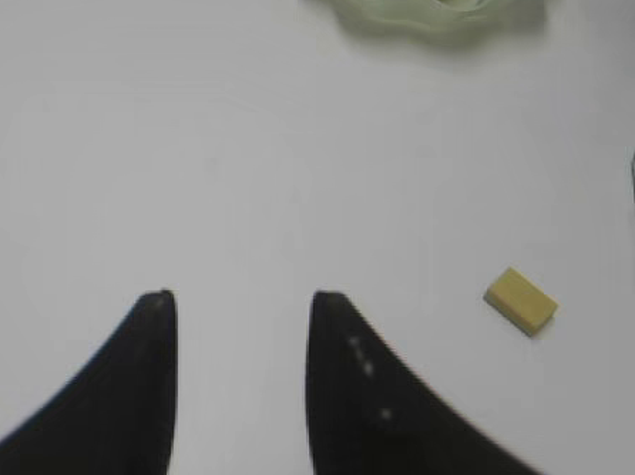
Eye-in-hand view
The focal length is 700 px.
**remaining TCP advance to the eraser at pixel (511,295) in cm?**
23.3

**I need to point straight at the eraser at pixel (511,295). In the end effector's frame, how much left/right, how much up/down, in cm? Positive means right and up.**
[15.2, -13.3]

